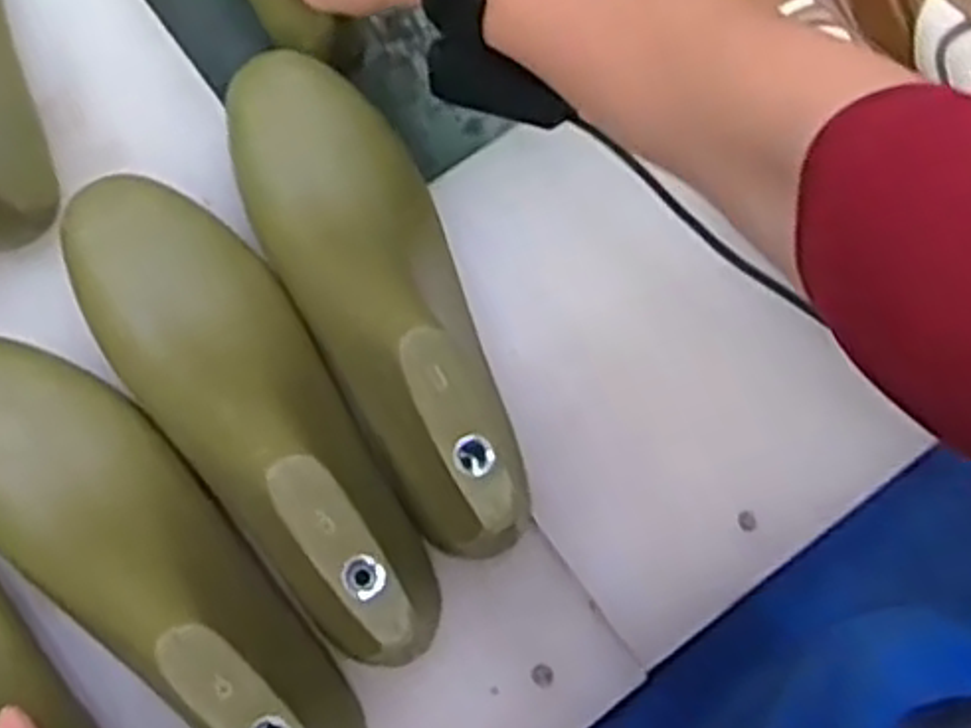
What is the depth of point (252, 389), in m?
0.450
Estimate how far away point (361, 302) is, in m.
0.462
